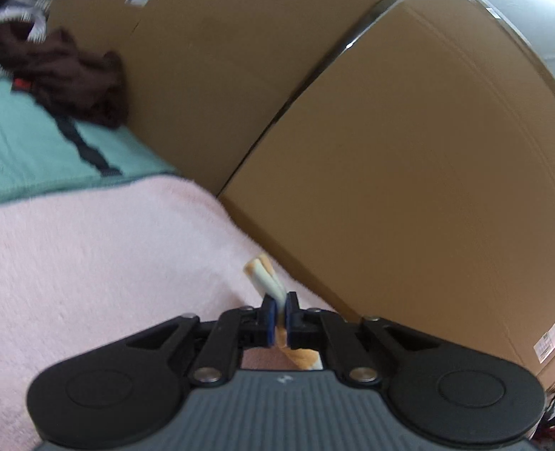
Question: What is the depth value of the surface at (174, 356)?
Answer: roughly 65 millimetres

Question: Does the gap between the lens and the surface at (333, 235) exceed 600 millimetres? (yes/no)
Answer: no

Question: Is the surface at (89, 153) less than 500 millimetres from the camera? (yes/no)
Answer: yes

